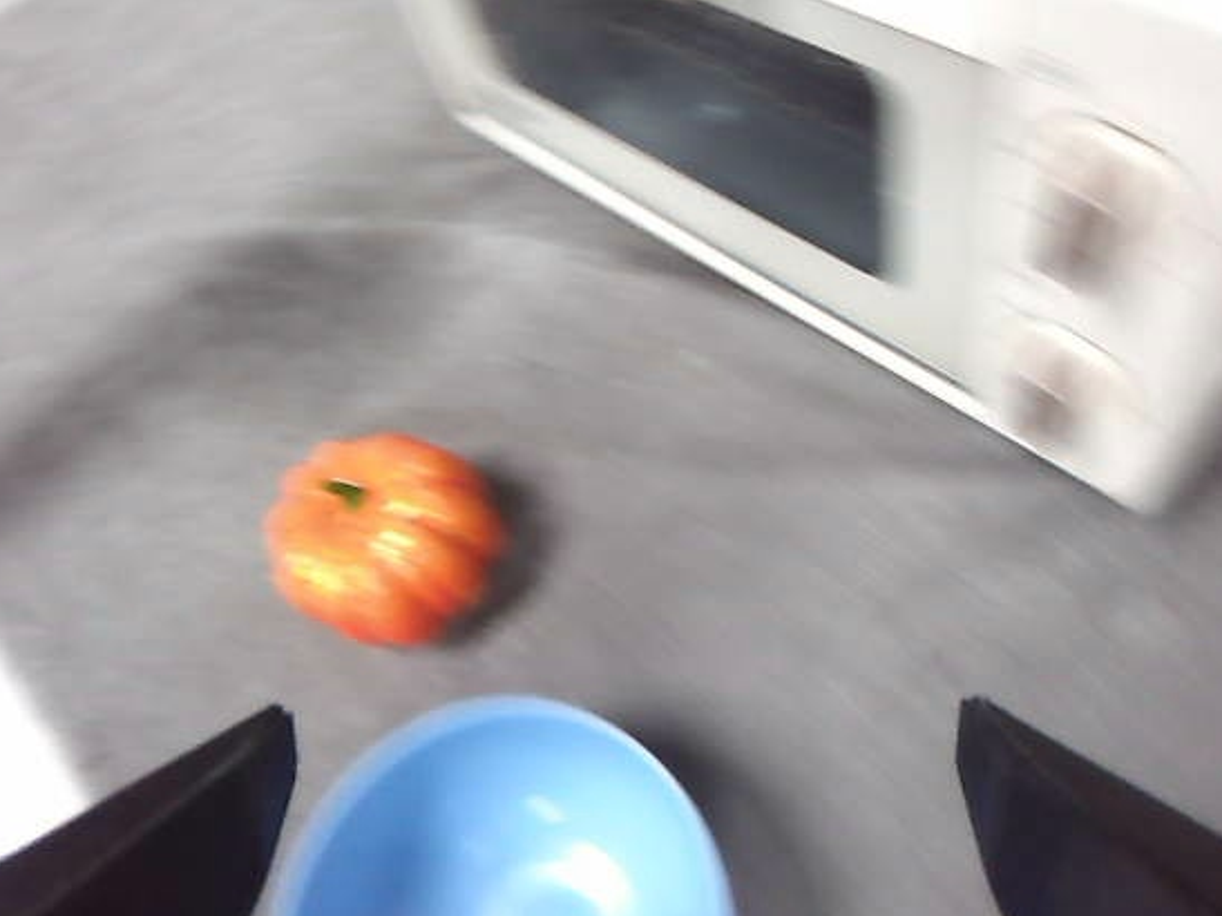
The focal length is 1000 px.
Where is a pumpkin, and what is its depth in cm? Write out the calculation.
Position in the image: (383, 535)
Opposite edges: (281, 492), (489, 584)
Span in the image = √((489 - 281)² + (584 - 492)²) = 227 px
Physical span ≈ 8.9 cm
Depth = focal length · physical span / span in the image = 1000 · 8.9 / 227 = 39.2 cm
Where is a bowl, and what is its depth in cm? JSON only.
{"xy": [503, 863], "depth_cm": 35.0}
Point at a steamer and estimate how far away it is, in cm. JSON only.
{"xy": [832, 161], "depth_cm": 32.8}
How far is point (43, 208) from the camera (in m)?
0.60
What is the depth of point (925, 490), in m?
0.39
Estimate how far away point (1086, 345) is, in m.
0.29
